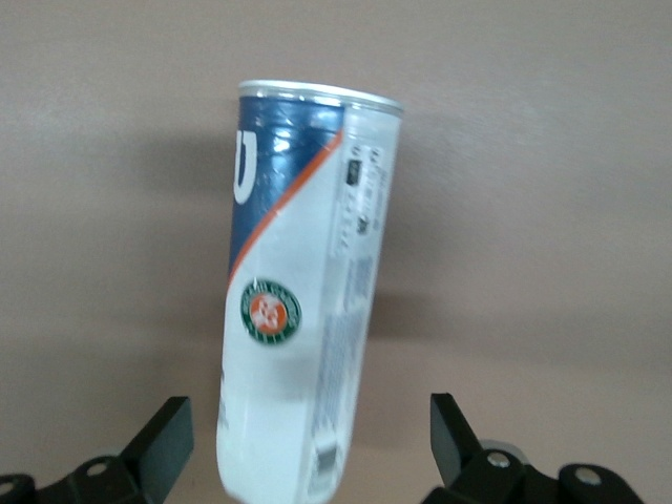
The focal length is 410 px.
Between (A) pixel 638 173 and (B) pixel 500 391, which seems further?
(B) pixel 500 391

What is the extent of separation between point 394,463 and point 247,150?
0.23 metres

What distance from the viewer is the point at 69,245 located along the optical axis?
25.2 centimetres

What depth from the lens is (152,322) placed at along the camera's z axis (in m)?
0.26

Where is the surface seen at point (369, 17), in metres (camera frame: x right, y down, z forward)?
(0.016, -0.122, 0.208)

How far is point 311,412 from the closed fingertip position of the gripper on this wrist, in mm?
18

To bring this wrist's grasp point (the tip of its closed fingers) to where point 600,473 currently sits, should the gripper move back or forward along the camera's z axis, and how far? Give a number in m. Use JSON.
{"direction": "back", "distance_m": 0.069}

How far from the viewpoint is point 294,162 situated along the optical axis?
0.501 ft

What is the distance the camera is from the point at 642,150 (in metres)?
0.21

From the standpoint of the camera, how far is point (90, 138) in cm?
23.4

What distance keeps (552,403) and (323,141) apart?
221mm

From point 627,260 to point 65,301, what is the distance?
0.34m

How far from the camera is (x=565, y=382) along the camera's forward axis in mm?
249

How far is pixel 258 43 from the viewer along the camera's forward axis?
0.705 feet

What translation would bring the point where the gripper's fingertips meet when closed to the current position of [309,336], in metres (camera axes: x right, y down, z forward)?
(-0.001, -0.025, 0.005)

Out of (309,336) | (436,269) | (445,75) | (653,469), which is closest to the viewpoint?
(309,336)

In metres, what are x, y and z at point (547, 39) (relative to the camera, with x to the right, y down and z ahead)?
(0.106, -0.109, 0.204)

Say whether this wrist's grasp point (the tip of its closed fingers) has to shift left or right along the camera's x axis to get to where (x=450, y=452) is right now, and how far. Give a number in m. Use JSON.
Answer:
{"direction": "right", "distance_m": 0.045}

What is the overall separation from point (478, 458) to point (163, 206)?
0.21 m

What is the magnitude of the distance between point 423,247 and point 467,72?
0.314ft

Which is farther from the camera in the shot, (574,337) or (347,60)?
(574,337)

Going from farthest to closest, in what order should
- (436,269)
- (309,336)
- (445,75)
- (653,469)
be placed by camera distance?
(653,469), (436,269), (445,75), (309,336)

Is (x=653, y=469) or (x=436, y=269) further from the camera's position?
(x=653, y=469)

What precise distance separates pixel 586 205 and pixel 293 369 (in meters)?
0.18

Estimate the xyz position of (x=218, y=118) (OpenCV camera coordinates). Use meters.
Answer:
(-0.067, -0.076, 0.226)

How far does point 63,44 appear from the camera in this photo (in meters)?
0.22

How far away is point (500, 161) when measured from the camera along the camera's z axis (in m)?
0.22
